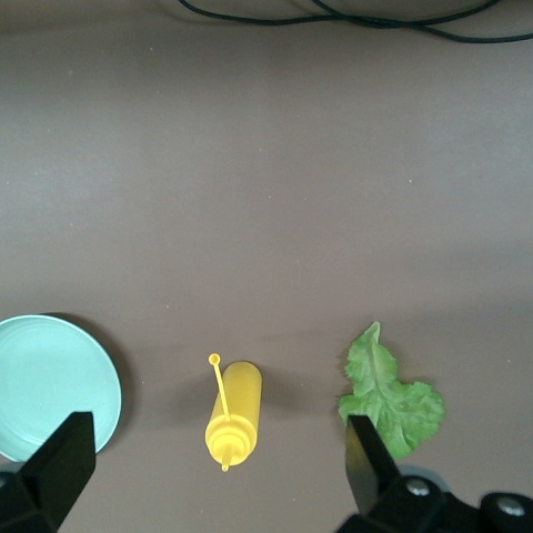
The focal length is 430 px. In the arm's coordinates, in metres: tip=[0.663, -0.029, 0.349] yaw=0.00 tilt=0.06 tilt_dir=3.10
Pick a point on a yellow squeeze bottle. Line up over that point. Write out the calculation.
Yellow squeeze bottle: pixel (231, 432)
Going straight down, the gripper lands at: (259, 285)
Offset right in the image ≈ -0.021 m
Offset up in the image ≈ -0.110 m
Image right, in the arm's axes = (cos(yaw), sin(yaw)) = (cos(0.00), sin(0.00)) = (1.000, 0.000)
Image up, in the arm's axes = (-sin(yaw), cos(yaw)) = (0.000, 1.000)
Move = offset right × image right + offset up × image up = -0.021 × (1.000, 0.000) + (-0.110) × (0.000, 1.000) = (-0.021, -0.110) m
Goal = tip + move = (0.663, -0.029) + (-0.021, -0.110) = (0.642, -0.139) m
Length of the move = √((-0.021)² + (-0.110)²) = 0.112 m
Already lined up (within 0.02 m)? 0.112 ≥ 0.02, so no
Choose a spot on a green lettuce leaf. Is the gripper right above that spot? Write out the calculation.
Green lettuce leaf: pixel (406, 413)
Going straight down, the gripper lands at: (259, 285)
Offset right in the image ≈ 0.175 m
Offset up in the image ≈ -0.155 m
Image right, in the arm's axes = (cos(yaw), sin(yaw)) = (cos(0.00), sin(0.00)) = (1.000, 0.000)
Image up, in the arm's axes = (-sin(yaw), cos(yaw)) = (0.000, 1.000)
Move = offset right × image right + offset up × image up = 0.175 × (1.000, 0.000) + (-0.155) × (0.000, 1.000) = (0.175, -0.155) m
Goal = tip + move = (0.663, -0.029) + (0.175, -0.155) = (0.838, -0.184) m
Length of the move = √(0.175² + (-0.155)²) = 0.234 m
Lined up (within 0.02 m)? 0.234 ≥ 0.02, so no
